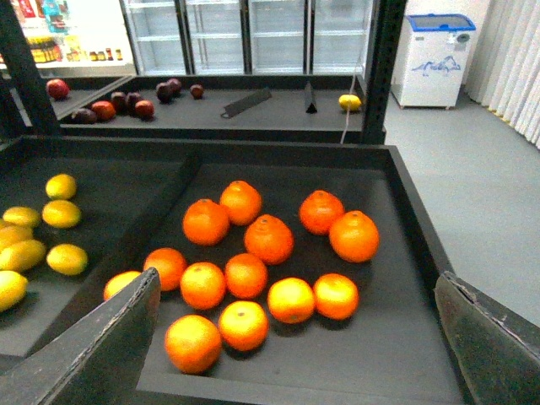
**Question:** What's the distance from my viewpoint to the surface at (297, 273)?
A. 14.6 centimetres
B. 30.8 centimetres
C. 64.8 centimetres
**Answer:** C

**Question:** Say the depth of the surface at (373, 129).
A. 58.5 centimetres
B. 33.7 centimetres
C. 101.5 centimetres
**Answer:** C

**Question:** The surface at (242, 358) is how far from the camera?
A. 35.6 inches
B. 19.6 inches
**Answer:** B

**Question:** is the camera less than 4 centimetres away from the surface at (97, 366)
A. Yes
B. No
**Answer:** B

